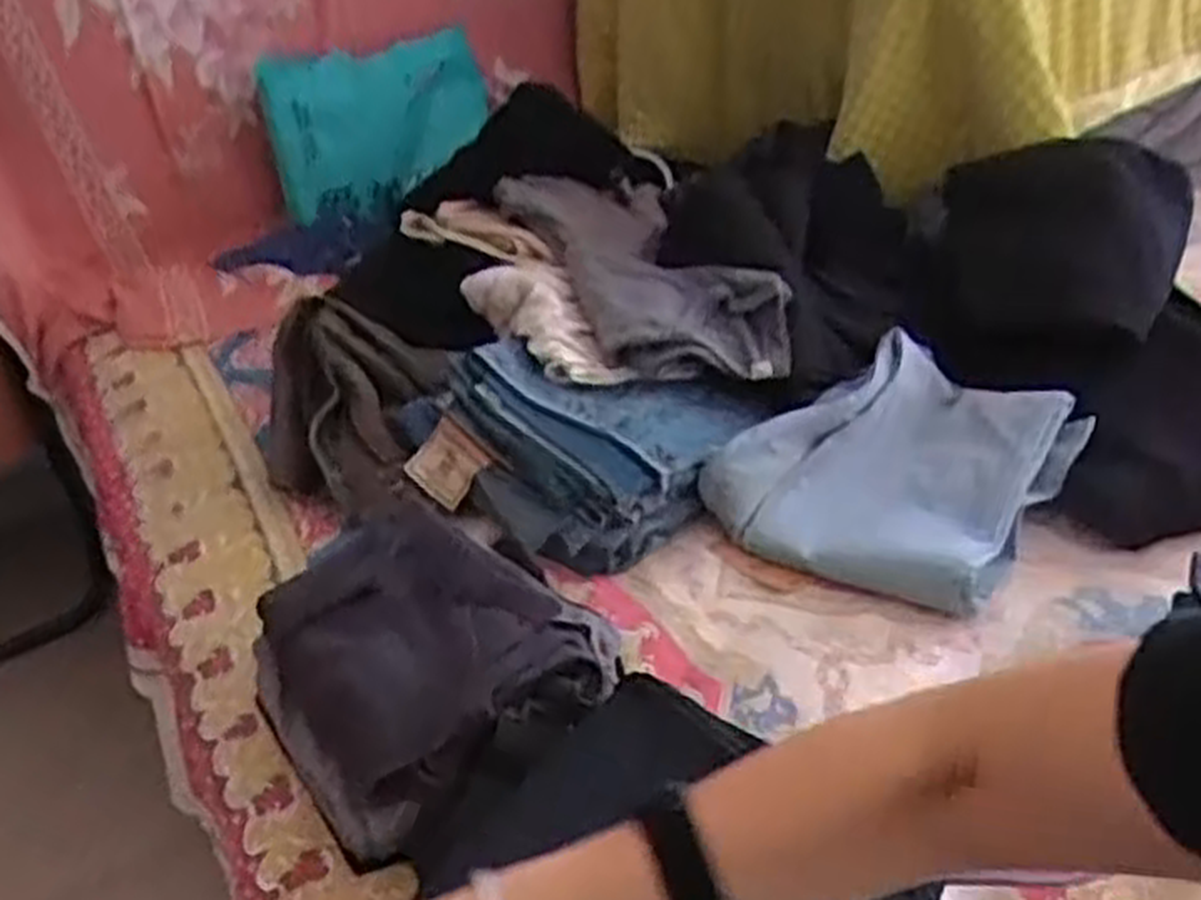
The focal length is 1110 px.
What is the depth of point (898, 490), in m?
0.886
